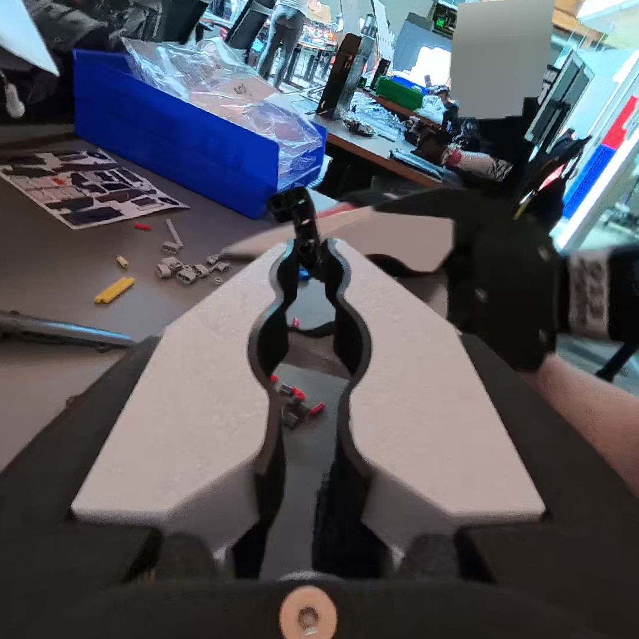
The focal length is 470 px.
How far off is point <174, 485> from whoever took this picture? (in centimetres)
The depth is 6.8 centimetres.
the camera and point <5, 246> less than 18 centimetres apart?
No
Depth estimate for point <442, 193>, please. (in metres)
0.210 metres, roughly.
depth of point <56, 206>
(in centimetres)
Estimated at 44.0 centimetres.
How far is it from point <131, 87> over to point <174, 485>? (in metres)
0.590 metres or so.
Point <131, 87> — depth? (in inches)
21.0 inches, roughly.
